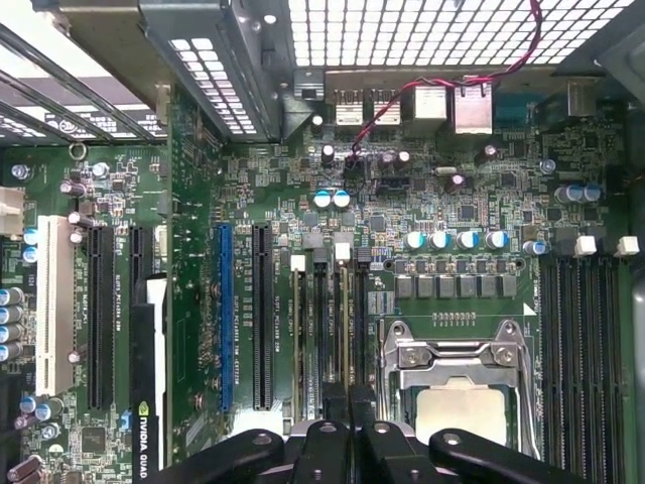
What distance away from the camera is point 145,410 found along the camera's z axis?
131 mm

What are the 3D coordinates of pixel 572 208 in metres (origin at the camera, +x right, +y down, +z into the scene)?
(0.129, -0.020, 0.202)

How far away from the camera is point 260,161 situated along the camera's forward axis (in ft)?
0.669

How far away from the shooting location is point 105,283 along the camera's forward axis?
0.199 m

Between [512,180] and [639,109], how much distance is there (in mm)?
70

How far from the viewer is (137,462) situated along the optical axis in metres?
0.130

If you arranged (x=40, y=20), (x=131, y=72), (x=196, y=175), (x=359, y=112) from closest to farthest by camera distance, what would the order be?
(x=40, y=20) < (x=131, y=72) < (x=196, y=175) < (x=359, y=112)

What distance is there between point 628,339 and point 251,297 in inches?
7.51

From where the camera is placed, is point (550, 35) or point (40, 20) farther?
point (550, 35)

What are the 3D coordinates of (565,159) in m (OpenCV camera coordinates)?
(0.126, -0.045, 0.203)

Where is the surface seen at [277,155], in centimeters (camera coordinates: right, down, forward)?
(-2.2, -4.7, 20.4)

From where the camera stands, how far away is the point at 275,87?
0.578ft

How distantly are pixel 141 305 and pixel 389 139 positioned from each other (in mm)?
138

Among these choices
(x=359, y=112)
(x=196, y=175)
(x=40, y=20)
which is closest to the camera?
(x=40, y=20)

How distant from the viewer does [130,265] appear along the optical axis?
196 millimetres

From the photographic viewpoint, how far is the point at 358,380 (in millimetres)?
197

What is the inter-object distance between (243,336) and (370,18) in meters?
0.149

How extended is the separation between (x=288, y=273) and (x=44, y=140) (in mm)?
140

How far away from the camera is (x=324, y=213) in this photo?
202 millimetres

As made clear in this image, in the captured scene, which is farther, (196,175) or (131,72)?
(196,175)

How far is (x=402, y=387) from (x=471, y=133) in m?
0.122

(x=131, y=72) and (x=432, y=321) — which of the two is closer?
(x=131, y=72)

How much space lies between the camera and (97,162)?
20.4 cm
